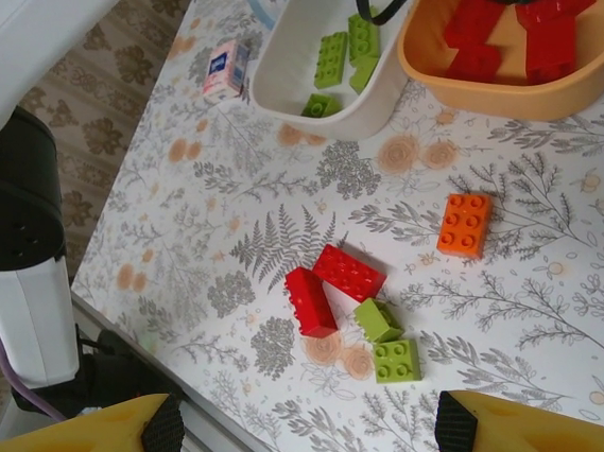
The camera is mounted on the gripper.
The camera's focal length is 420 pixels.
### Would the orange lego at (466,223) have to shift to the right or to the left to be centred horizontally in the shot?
left

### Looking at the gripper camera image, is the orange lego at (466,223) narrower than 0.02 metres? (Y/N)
N

